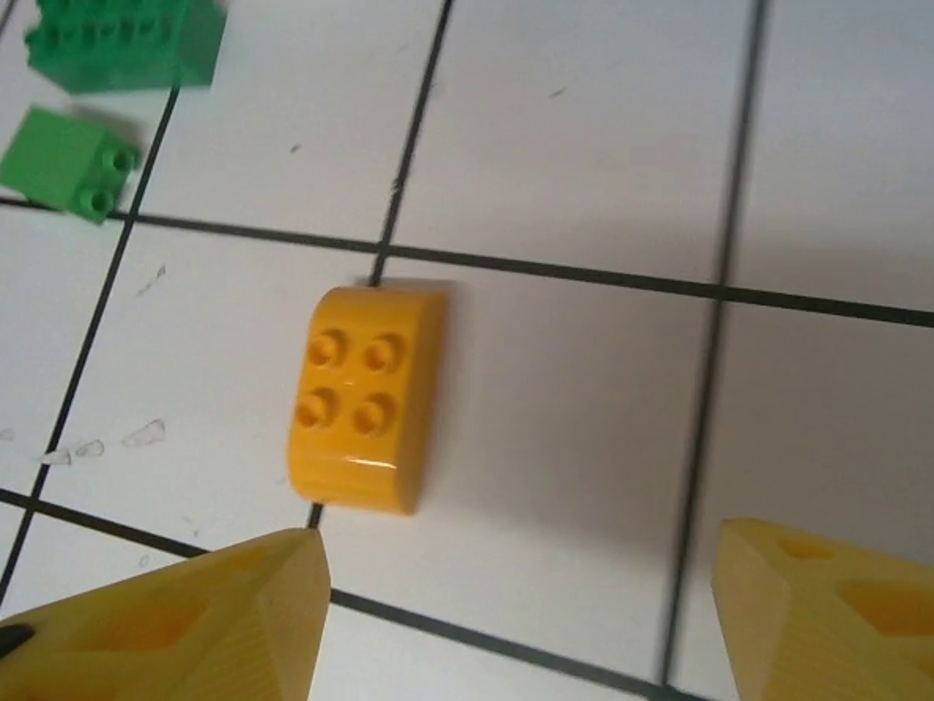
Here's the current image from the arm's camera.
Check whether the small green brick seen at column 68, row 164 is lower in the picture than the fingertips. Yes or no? no
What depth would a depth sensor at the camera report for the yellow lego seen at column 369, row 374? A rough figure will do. 6 in
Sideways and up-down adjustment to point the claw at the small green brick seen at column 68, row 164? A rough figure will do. left by 6 in / up by 1 in
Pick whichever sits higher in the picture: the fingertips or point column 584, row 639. the fingertips
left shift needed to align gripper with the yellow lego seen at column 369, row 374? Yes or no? yes
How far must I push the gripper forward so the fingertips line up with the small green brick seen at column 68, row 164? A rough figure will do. 6 in
